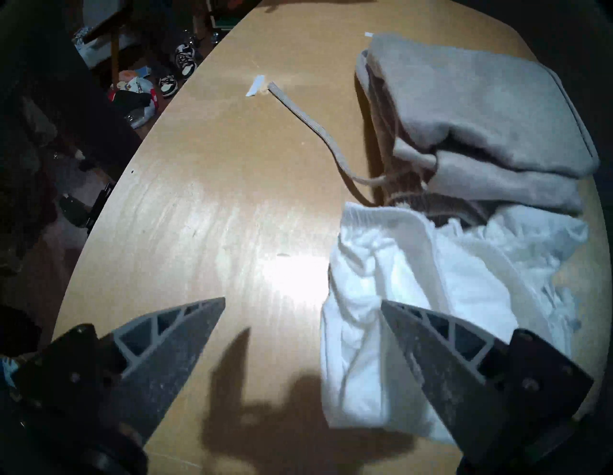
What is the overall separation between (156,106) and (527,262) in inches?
72.57

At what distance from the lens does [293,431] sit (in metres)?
0.146

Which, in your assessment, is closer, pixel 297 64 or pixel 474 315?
pixel 474 315

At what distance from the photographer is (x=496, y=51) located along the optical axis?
31.8cm

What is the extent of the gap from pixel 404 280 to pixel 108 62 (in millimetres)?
2268

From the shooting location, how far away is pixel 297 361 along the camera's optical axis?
0.164 metres

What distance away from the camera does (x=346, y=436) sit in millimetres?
144

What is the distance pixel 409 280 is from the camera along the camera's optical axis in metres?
0.137

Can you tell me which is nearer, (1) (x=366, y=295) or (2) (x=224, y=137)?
(1) (x=366, y=295)

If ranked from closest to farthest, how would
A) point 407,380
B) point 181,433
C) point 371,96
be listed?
1. point 407,380
2. point 181,433
3. point 371,96

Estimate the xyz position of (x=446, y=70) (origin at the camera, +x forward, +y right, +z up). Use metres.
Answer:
(0.177, 0.127, 0.148)

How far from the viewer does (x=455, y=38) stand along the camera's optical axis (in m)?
0.323

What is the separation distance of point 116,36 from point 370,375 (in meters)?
2.294

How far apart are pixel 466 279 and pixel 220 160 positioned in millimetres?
233

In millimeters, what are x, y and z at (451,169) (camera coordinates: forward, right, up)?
(135, 92, 42)

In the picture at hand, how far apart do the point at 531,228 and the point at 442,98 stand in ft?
0.369

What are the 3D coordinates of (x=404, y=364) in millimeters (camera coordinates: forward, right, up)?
(121, 56, -71)

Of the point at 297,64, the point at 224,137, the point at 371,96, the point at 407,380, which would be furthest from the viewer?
the point at 297,64

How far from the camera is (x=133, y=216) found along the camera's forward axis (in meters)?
0.213

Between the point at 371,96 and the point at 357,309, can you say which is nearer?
the point at 357,309

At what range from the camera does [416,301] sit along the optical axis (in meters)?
0.130

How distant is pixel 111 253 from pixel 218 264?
11.3 cm

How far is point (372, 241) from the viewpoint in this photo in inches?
5.61
